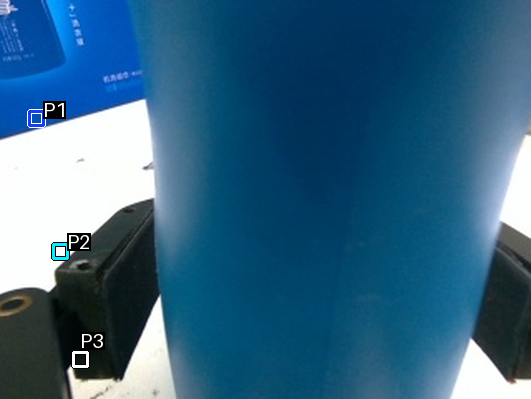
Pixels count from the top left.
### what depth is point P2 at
0.182 m

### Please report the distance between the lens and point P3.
0.068 m

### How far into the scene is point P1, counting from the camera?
0.304 m

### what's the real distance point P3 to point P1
0.302 m

